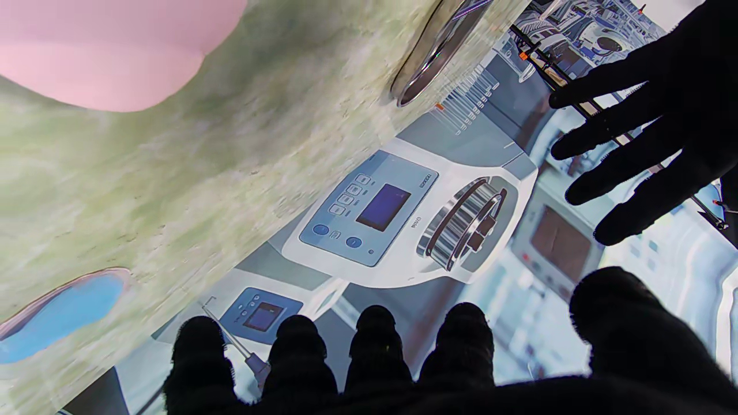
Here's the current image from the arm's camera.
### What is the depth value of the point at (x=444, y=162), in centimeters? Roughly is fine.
83 cm

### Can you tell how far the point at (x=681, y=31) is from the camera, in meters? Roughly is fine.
0.19 m

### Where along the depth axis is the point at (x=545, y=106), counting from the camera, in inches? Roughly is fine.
44 in

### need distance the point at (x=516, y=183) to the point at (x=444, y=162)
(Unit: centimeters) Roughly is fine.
23 cm

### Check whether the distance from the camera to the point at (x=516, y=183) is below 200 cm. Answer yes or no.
yes

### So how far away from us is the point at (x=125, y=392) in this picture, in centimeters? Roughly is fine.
46 cm

